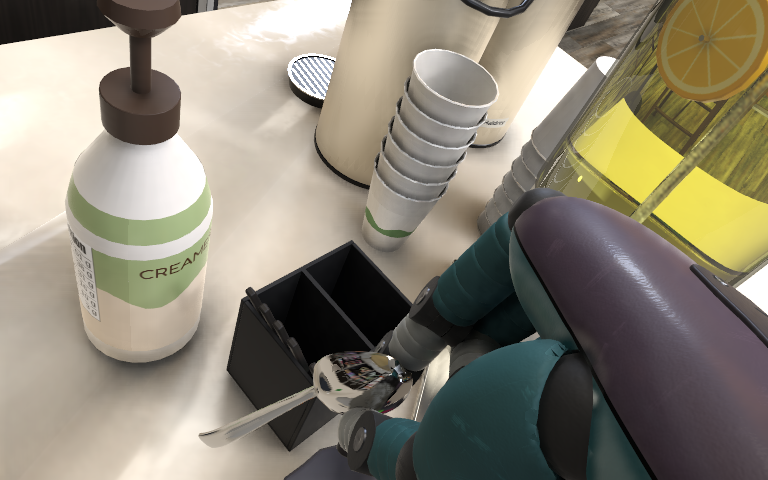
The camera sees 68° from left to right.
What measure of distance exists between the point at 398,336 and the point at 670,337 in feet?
0.33

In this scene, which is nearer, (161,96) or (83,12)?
(161,96)

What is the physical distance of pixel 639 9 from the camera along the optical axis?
4.16 meters

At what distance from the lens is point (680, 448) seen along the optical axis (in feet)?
0.24

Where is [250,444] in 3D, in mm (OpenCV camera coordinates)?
(-120, 184, 516)

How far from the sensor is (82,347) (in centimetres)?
52.5

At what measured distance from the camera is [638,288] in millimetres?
96

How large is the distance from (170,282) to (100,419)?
0.15 m

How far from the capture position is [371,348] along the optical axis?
1.541 ft

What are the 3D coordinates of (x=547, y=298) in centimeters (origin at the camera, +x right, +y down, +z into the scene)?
(3.1, 1.1, 10.9)

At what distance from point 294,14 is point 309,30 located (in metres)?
0.05

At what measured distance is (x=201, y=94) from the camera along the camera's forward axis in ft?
2.60

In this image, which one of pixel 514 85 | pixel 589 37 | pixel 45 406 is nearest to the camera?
pixel 45 406

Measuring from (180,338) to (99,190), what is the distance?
191 millimetres

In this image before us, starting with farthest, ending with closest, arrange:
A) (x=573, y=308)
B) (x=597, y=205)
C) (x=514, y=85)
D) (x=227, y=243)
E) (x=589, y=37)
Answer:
(x=589, y=37) > (x=514, y=85) > (x=227, y=243) > (x=597, y=205) > (x=573, y=308)

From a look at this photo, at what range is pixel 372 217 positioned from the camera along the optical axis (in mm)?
672

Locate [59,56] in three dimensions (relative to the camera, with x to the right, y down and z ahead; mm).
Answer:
(-427, -241, 756)

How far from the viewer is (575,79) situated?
1.16 meters

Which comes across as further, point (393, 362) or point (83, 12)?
point (83, 12)

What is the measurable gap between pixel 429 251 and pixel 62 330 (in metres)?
0.41

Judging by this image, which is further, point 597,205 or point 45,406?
point 45,406

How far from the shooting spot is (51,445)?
0.47 m

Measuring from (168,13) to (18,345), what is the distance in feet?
1.18
